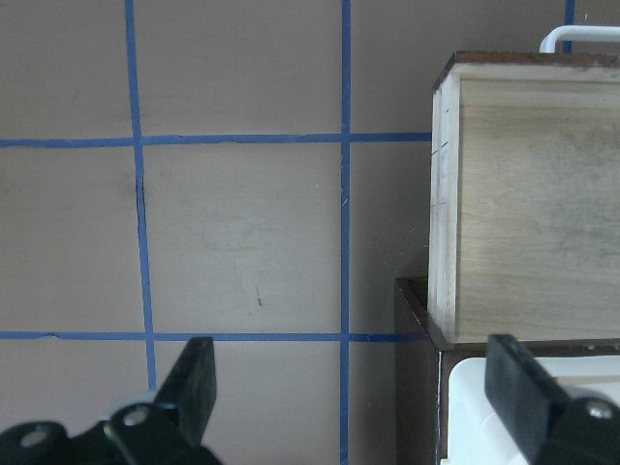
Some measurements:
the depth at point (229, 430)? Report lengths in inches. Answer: 22.1 in
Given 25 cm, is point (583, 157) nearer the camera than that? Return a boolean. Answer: False
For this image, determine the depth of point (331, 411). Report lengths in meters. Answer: 0.554 m
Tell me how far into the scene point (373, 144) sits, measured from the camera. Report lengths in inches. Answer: 20.0 in
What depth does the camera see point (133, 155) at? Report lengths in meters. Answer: 0.520 m
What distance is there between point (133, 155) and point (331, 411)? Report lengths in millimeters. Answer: 385 mm
